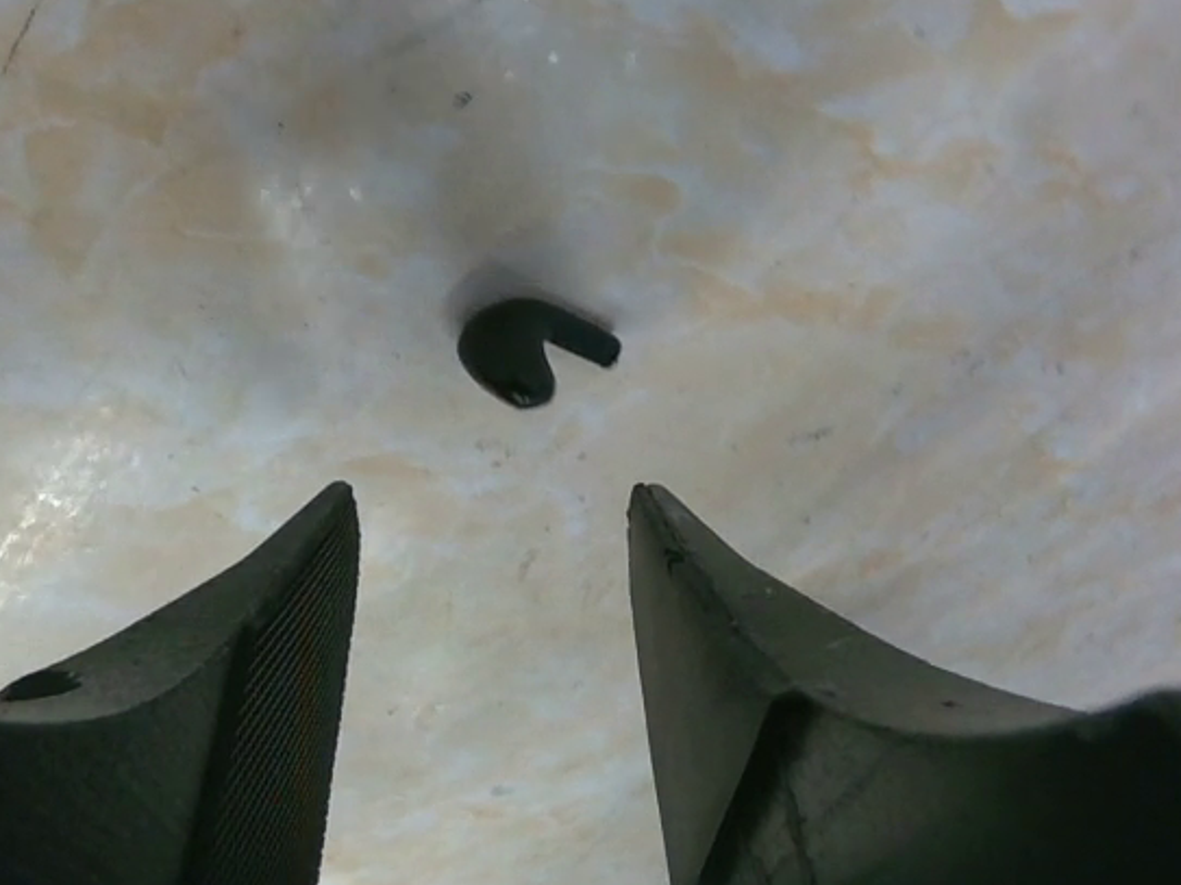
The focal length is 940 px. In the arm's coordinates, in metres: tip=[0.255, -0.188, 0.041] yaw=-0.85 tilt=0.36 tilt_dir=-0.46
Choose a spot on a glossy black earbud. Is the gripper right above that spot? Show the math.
Glossy black earbud: at (507, 333)
Going straight down, the gripper lands at: (442, 394)
Gap right in the image ≈ 0.011 m
Gap up in the image ≈ 0.014 m
Image right, in the arm's axes = (cos(yaw), sin(yaw)) = (cos(-0.85), sin(-0.85)) = (0.660, -0.751)
Image up, in the arm's axes = (-sin(yaw), cos(yaw)) = (0.751, 0.660)
Move = gap right × image right + gap up × image up = 0.011 × (0.660, -0.751) + 0.014 × (0.751, 0.660) = (0.018, 0.001) m
Goal = tip + move = (0.255, -0.188) + (0.018, 0.001) = (0.273, -0.187) m
Distance to move = √(0.018² + 0.001²) = 0.018 m
Lined up (within 0.02 m)? 0.018 < 0.02, so yes
